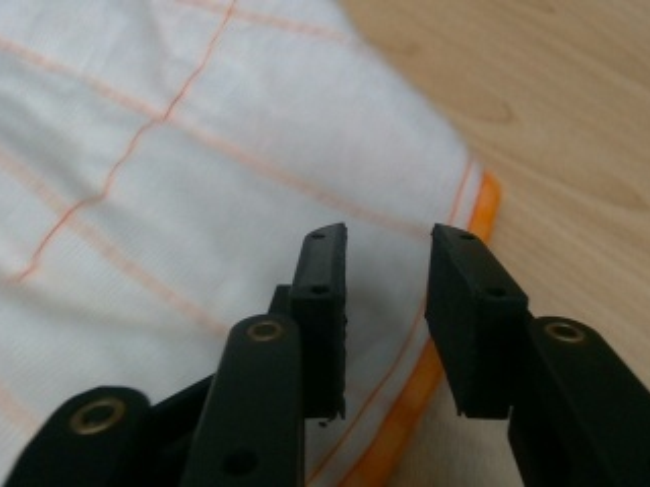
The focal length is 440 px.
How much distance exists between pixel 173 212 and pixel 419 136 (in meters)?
0.073

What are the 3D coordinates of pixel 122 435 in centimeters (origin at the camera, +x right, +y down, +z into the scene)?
(-2.4, 2.3, 5.4)

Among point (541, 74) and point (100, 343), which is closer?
point (100, 343)

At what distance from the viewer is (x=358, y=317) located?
9.8 cm

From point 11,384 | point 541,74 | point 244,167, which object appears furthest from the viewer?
point 541,74

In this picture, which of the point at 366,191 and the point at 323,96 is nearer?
the point at 366,191

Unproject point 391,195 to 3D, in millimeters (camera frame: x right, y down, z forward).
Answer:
(17, -13, 116)

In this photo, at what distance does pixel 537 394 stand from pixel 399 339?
0.036 meters

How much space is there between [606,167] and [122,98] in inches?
6.18

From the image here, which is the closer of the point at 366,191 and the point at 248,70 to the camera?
the point at 366,191

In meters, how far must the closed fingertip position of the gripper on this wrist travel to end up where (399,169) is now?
0.029

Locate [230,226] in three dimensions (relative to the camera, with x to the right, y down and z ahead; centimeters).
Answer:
(-2.6, -0.5, 12.3)

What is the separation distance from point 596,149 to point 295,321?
12.7 cm

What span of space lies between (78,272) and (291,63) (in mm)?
92

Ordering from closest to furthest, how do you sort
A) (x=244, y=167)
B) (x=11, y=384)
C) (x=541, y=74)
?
(x=11, y=384) → (x=244, y=167) → (x=541, y=74)

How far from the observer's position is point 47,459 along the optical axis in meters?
0.051

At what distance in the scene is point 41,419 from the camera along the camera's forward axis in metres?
0.099

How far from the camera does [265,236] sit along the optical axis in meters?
0.122

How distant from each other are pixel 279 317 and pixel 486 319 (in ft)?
0.111

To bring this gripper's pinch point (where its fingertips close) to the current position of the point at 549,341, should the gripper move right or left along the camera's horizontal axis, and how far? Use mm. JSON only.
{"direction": "right", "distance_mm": 20}

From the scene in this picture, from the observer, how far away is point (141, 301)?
112mm

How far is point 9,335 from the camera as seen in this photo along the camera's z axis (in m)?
0.107

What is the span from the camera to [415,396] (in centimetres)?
10.6

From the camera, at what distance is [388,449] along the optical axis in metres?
0.098

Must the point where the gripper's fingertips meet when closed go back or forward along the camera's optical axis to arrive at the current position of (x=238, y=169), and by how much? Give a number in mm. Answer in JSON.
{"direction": "forward", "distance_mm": 19}

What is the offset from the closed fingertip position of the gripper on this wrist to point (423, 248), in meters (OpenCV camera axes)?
(0.010, -0.005, -0.005)

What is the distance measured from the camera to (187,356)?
0.351 feet
